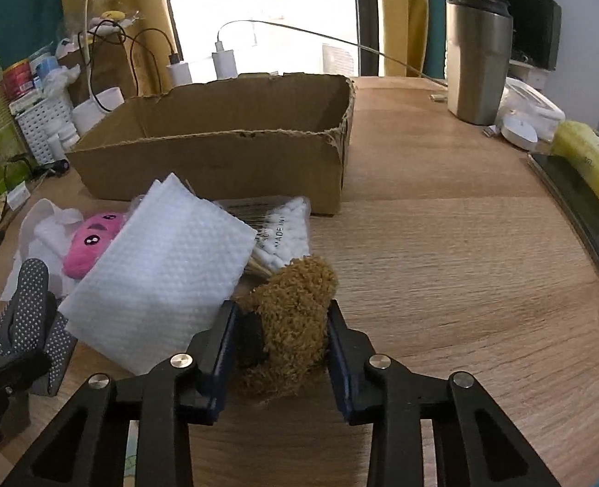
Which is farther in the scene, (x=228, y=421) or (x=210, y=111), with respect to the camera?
(x=210, y=111)

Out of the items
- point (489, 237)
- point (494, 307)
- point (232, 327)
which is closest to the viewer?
point (232, 327)

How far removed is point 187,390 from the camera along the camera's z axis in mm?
68

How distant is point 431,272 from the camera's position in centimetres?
16.2

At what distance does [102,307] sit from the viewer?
113mm

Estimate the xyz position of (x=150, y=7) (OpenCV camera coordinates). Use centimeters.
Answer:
(-29.1, -47.6, 36.1)

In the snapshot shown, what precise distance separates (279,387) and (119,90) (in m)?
0.480

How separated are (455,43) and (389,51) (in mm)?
689

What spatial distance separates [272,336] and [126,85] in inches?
20.35

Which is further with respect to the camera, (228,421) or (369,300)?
(369,300)

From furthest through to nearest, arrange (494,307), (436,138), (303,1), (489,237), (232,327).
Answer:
(303,1) > (436,138) > (489,237) > (494,307) > (232,327)

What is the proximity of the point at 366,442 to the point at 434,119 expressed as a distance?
34.1cm

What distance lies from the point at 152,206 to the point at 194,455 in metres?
0.129

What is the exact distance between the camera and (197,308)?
0.398 ft

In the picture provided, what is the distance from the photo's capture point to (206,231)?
13.4 centimetres

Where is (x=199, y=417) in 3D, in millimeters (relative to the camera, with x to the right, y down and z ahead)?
(-26, 48, 63)

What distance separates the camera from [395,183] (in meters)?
0.221

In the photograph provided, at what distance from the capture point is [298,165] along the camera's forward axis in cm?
16.6

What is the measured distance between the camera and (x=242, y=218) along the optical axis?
0.540ft

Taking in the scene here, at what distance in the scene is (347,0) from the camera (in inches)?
36.00

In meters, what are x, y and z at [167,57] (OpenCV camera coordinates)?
(-0.273, -0.394, 0.457)

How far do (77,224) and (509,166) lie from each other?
416 millimetres

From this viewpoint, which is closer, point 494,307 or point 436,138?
point 494,307
